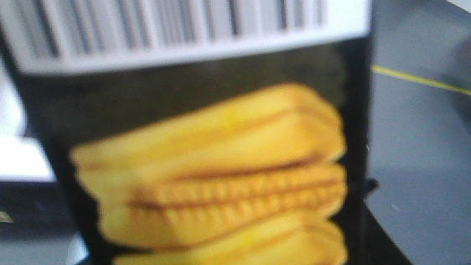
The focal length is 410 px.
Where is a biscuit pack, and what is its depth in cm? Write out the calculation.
Position in the image: (198, 117)
Edges: (33, 128), (366, 128)
Size in pixels = 366 - 33 = 333 px
True size: about 4.6 cm
Distance = focal length * true size / size in pixels = 410 * 4.6 / 333 = 5.7 cm
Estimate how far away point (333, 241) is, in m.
0.064
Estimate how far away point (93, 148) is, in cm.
5.5
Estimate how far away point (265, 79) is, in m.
0.054
